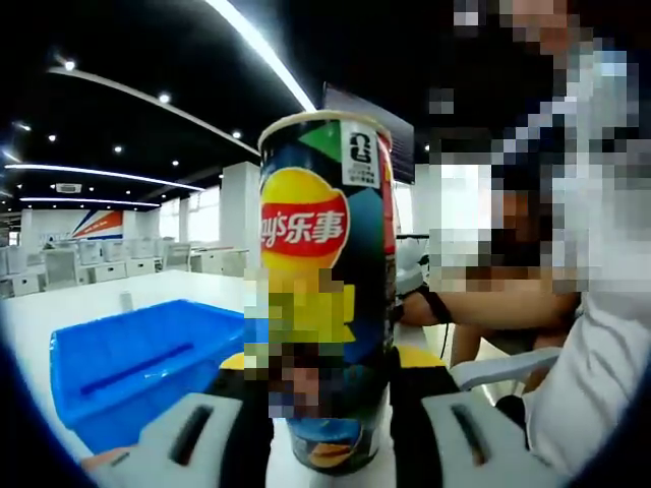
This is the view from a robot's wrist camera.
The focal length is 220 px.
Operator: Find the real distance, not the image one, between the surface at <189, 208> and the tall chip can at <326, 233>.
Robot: 6313 mm
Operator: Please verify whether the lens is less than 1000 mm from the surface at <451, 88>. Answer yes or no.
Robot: no
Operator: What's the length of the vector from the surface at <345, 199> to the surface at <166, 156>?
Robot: 5153 mm
